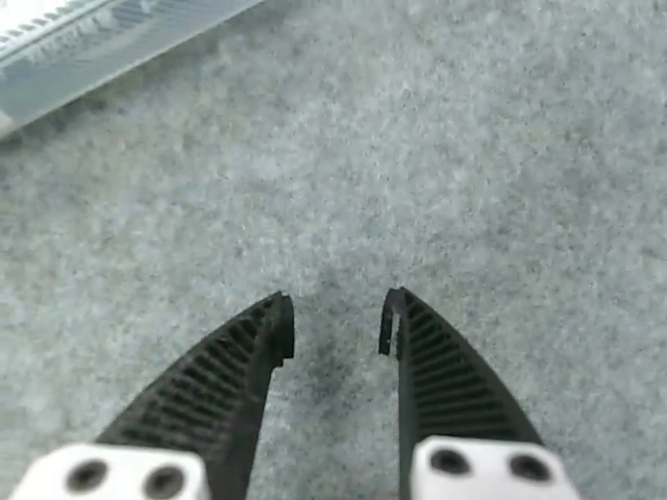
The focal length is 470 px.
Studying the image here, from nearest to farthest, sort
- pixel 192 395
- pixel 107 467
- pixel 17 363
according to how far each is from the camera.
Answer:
pixel 107 467 → pixel 192 395 → pixel 17 363

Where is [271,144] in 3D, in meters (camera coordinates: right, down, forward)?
(-0.016, -0.029, 0.137)

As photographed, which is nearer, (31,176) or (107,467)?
(107,467)

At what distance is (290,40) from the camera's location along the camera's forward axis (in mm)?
140

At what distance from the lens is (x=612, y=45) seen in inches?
5.91

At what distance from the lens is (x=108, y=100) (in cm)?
13.4

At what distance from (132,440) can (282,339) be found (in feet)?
0.150

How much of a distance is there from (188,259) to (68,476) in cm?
7.1

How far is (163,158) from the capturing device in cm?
13.4

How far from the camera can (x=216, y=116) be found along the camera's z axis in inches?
5.36

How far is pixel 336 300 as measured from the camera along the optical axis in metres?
0.137

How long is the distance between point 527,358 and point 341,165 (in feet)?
0.262

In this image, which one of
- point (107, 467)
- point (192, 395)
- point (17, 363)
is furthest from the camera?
point (17, 363)

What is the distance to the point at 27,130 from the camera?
0.429 ft

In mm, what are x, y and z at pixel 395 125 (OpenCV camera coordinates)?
(21, -36, 141)

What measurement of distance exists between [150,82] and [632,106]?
0.147 metres

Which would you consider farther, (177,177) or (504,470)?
(177,177)

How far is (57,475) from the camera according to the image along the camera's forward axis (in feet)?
0.224

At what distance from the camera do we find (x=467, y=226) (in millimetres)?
142

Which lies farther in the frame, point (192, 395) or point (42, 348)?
point (42, 348)

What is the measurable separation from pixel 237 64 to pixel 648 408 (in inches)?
6.36

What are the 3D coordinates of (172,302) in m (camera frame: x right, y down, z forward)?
(-0.043, 0.016, 0.132)

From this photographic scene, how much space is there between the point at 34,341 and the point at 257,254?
0.064 metres
